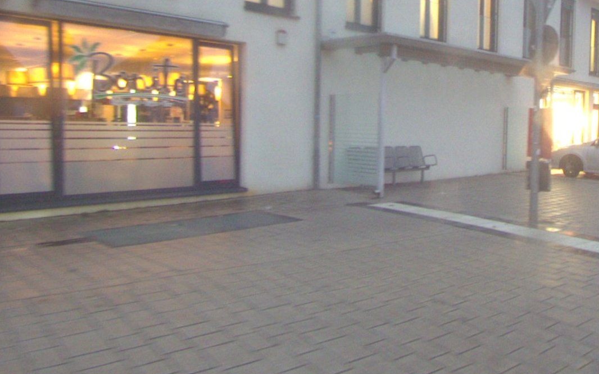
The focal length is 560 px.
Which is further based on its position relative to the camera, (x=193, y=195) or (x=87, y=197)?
(x=193, y=195)

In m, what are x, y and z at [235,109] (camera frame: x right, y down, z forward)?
(-1.14, -1.39, 10.47)

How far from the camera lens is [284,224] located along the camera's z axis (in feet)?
25.3

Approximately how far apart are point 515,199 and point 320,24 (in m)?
5.13

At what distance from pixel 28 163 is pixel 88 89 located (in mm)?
1314

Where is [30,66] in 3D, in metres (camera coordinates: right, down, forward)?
(-4.66, -2.06, 10.46)

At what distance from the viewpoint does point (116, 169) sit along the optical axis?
9294mm

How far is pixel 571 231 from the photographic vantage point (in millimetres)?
7243

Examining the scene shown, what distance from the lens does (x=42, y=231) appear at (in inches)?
304

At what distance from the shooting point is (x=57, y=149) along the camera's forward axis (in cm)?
874

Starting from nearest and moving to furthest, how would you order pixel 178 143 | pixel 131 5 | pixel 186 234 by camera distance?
pixel 186 234, pixel 131 5, pixel 178 143

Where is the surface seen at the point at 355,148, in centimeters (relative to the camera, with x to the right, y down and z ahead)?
(125, -82, 1217)

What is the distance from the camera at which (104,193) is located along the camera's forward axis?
9194mm

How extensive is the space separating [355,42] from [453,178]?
16.5 ft

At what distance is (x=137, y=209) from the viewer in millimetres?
9307

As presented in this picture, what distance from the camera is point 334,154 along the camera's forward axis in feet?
38.5

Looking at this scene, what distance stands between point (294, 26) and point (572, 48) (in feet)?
41.3

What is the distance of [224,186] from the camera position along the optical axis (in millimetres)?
10463

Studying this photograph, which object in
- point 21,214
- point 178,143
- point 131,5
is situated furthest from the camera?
point 178,143

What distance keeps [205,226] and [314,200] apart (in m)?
2.65

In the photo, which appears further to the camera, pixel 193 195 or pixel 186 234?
pixel 193 195

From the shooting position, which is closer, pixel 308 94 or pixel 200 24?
pixel 200 24

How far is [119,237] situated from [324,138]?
5.48m
